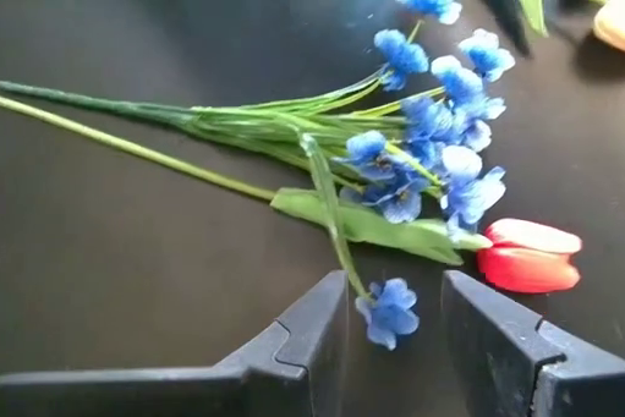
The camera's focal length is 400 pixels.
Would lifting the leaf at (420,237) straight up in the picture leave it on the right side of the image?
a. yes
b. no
a
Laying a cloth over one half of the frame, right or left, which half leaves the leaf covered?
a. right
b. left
a
